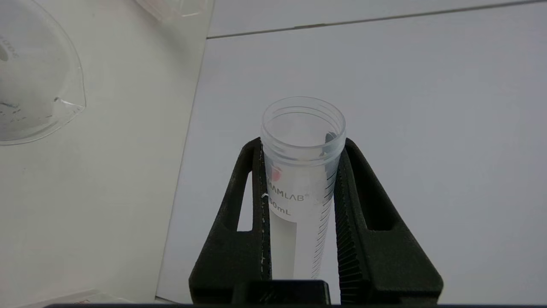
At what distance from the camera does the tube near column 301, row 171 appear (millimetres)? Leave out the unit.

145

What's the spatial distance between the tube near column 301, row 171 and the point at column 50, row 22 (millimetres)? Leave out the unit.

258

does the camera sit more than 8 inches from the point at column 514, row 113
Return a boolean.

True

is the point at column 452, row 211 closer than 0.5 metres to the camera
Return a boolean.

True

